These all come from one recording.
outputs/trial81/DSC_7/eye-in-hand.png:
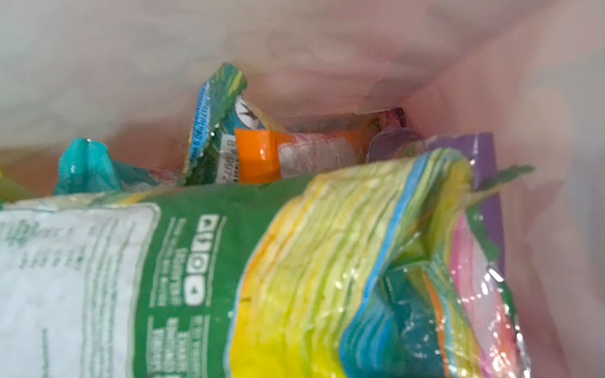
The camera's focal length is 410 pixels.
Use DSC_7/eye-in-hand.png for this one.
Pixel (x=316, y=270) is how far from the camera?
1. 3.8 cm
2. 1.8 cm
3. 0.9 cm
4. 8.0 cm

4

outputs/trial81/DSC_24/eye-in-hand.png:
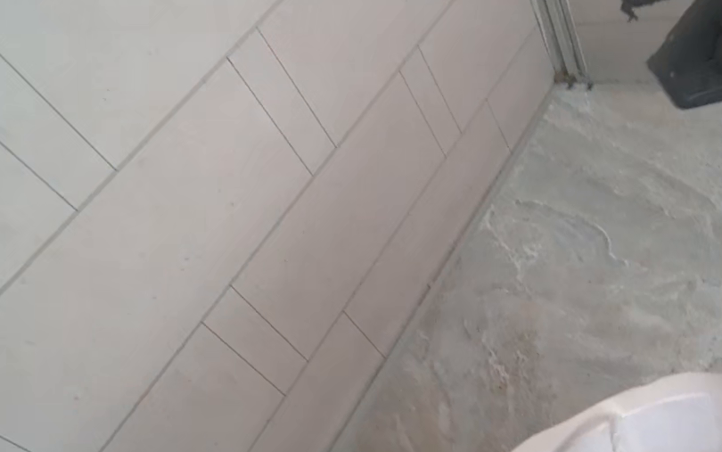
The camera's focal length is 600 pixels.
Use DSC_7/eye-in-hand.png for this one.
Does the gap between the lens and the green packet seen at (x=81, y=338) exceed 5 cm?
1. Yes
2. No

1

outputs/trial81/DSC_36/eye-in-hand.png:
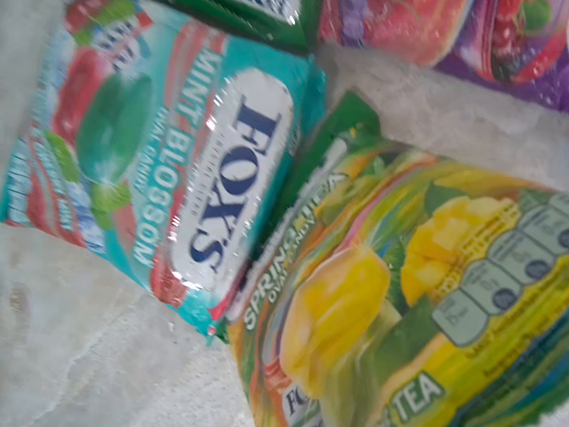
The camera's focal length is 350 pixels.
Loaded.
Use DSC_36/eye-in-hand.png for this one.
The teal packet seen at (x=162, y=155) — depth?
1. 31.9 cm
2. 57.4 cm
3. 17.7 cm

3

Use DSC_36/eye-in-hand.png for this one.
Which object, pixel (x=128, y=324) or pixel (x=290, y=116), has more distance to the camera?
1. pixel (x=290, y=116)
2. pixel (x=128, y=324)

2

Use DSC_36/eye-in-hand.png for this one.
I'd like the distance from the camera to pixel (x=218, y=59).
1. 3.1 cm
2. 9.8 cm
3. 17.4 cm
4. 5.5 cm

3

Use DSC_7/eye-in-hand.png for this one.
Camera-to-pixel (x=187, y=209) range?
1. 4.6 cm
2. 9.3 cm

2

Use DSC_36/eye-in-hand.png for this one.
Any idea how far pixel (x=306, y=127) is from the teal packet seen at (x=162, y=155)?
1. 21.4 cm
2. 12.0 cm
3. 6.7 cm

3

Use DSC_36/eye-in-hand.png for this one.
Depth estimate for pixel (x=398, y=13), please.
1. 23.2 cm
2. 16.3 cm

2

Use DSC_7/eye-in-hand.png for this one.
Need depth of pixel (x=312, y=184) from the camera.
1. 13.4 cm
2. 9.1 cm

2

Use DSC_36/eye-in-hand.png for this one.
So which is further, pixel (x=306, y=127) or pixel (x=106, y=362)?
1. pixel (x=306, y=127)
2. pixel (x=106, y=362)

2

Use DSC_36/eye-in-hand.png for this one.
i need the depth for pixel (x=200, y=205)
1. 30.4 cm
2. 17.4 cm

2

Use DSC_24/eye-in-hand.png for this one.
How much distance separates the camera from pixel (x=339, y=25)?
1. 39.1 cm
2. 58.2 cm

2

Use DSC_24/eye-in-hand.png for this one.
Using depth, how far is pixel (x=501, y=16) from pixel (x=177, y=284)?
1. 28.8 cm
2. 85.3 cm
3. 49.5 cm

3

